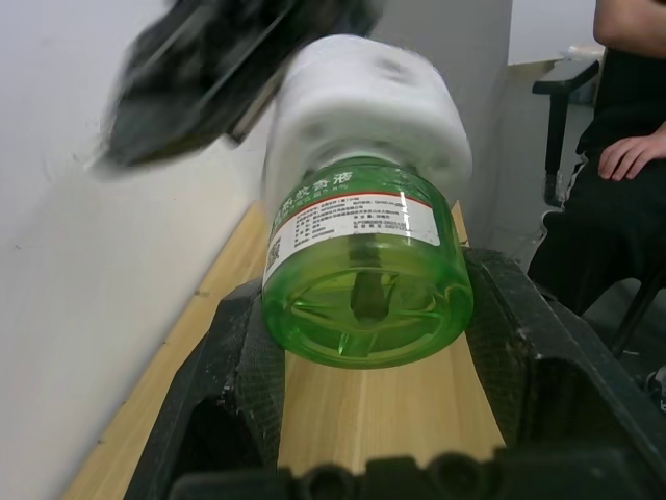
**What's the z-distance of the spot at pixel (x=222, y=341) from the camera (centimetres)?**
~7.0cm.

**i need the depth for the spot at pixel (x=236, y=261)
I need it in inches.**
~16.7in.

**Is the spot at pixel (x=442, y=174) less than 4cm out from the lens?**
No.

